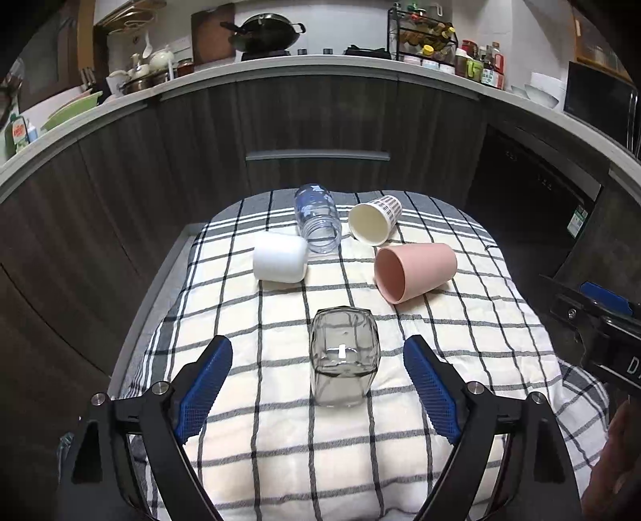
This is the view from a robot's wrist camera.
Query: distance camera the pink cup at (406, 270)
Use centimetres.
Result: Roughly 27 centimetres
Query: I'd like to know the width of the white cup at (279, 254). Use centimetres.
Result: Roughly 7 centimetres
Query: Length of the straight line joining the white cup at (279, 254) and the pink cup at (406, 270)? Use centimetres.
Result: Roughly 15 centimetres
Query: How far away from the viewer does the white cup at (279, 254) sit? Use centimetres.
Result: Roughly 30 centimetres
